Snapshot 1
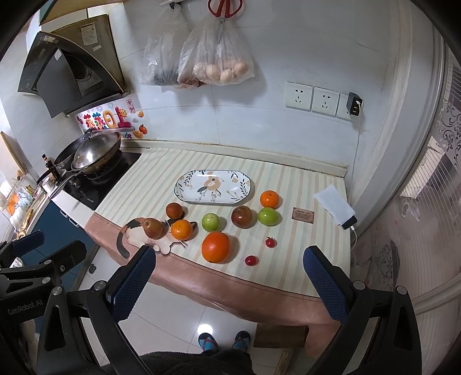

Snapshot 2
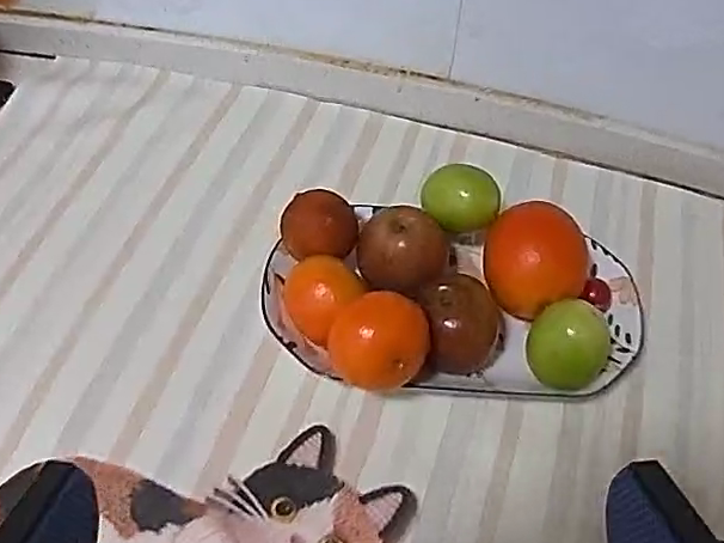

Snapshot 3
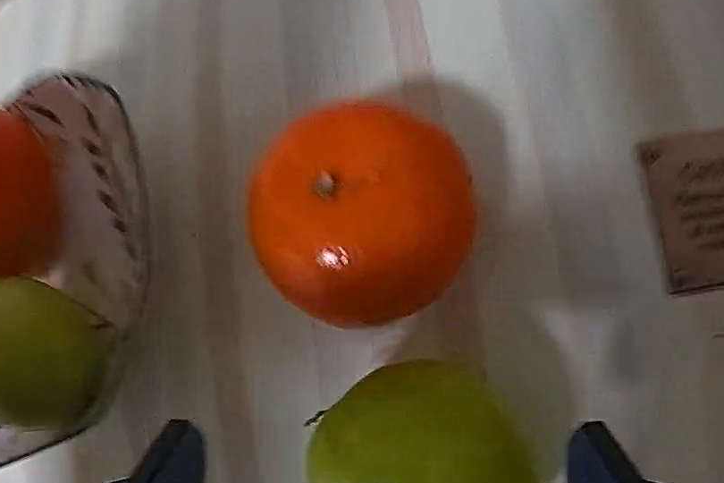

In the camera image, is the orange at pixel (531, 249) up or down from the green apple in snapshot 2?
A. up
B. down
A.
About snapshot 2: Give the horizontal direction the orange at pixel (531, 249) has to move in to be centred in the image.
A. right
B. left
B.
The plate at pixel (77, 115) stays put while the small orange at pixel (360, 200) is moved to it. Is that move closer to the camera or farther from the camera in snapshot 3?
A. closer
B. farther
B.
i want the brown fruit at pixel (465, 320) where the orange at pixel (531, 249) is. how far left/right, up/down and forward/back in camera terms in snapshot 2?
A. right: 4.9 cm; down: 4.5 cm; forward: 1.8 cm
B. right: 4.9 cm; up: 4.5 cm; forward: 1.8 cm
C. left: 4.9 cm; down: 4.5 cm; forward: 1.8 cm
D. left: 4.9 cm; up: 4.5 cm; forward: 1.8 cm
B.
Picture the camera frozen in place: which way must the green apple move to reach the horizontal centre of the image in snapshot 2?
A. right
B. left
B.
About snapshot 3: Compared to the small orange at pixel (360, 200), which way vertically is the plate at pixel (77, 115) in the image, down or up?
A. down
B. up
B.
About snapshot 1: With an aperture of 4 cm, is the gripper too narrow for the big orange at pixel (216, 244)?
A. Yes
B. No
A.
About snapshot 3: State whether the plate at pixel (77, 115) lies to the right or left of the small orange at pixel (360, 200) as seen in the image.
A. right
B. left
B.
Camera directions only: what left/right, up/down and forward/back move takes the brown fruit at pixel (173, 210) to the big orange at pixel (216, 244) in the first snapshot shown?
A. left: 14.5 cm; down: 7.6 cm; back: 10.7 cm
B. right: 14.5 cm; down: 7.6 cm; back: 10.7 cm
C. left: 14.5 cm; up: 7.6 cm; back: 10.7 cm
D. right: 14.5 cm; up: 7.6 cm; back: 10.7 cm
B.
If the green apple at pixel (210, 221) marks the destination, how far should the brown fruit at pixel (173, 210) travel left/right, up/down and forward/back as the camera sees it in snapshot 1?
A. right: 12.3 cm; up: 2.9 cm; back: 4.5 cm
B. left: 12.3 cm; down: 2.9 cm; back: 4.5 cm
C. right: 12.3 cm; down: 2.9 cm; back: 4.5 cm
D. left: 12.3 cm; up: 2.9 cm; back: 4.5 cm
C.
